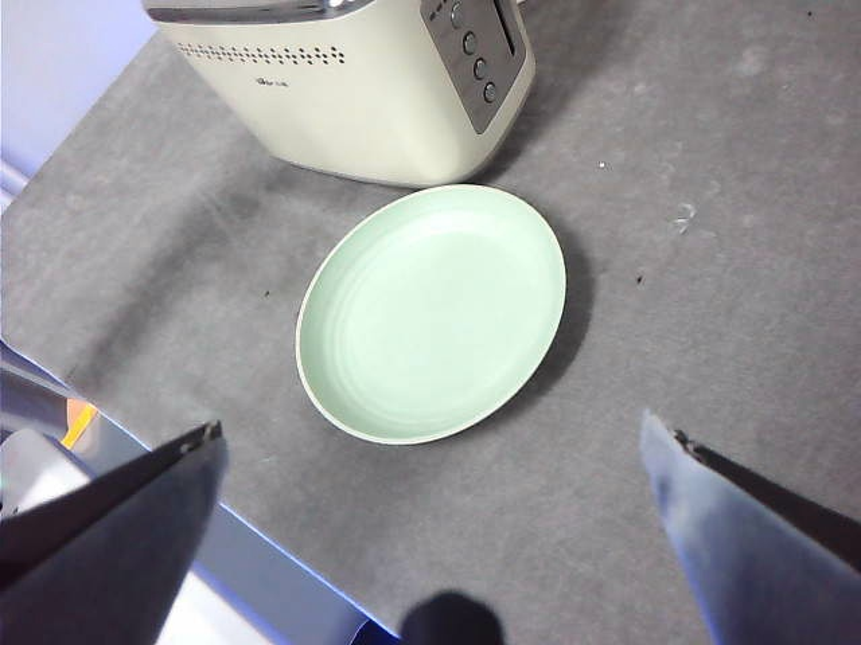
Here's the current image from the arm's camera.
**Question:** Give the fingertip-relative position of the toaster at [401, 93], gripper frame. No need to be exact.
**Answer:** Approximately 0.02 meters left, 0.07 meters up and 0.30 meters forward.

**Question:** Compute the distance between the fingertips and the sage-green plate at [432, 309]. No need to be exact.
**Answer:** My estimate: 0.30 meters.

